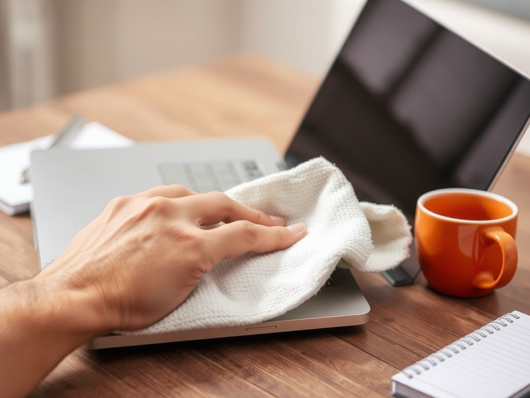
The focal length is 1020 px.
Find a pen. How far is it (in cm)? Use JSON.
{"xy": [57, 140], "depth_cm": 112.6}
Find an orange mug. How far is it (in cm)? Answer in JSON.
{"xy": [466, 240], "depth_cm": 80.3}
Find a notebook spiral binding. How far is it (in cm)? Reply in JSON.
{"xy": [458, 345], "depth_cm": 74.5}
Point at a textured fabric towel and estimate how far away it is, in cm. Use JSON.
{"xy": [302, 259], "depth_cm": 79.2}
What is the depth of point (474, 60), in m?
0.894
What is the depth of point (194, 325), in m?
0.738
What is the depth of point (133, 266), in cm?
74.6
